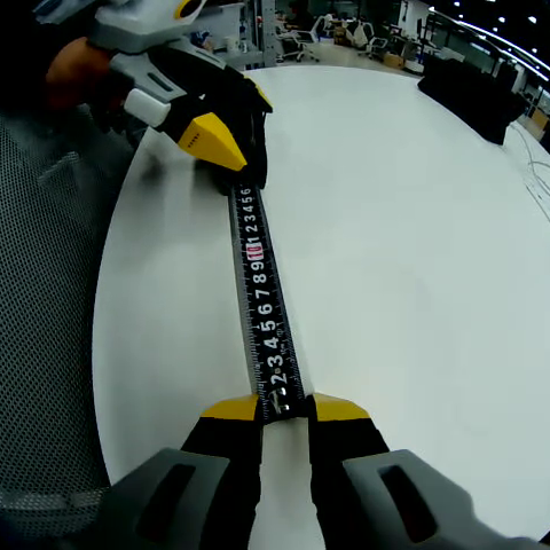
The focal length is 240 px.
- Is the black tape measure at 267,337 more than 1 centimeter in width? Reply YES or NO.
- YES.
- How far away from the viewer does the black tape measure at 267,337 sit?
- 13 centimeters.
